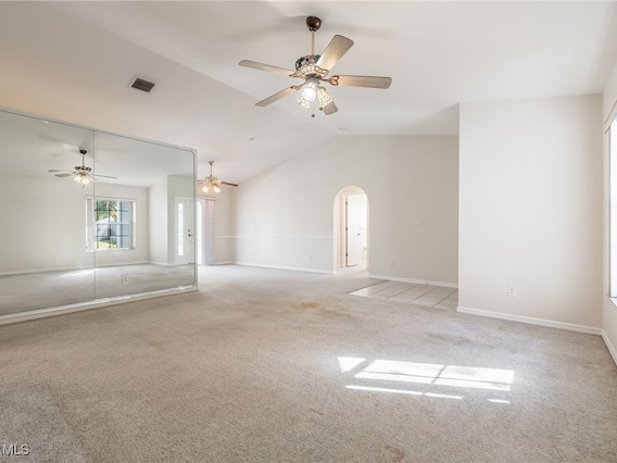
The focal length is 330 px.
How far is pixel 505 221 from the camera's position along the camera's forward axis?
4.17 m

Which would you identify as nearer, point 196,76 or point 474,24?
point 474,24

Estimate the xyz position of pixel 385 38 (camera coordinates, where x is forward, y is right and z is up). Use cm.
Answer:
(306, 71, 179)

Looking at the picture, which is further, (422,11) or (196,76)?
(196,76)

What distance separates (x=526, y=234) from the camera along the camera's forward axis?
405 centimetres

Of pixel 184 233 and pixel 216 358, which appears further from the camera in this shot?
pixel 184 233

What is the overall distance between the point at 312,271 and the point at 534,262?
531 centimetres

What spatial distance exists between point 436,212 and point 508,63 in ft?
12.2

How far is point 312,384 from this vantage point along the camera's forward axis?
2452 millimetres

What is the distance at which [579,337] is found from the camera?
3.59m

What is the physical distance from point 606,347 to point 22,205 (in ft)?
22.5

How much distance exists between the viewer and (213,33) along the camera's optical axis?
3.29m

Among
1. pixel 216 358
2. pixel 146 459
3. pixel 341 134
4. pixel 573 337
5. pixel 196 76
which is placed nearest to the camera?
pixel 146 459

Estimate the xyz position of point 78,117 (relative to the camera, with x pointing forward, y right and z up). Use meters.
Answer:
(4.78, -3.41, 1.68)

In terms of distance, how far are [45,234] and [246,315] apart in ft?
9.63

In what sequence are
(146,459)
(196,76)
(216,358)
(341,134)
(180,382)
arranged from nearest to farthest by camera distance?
1. (146,459)
2. (180,382)
3. (216,358)
4. (196,76)
5. (341,134)

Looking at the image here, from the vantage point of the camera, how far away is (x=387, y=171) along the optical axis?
7.29 m

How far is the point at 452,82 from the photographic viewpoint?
12.5 feet

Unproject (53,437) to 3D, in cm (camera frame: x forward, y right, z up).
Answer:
(179, -142, -115)

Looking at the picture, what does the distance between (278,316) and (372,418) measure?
241 centimetres

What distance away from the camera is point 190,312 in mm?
4486

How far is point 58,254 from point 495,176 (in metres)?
5.94

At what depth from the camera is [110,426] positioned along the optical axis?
189cm
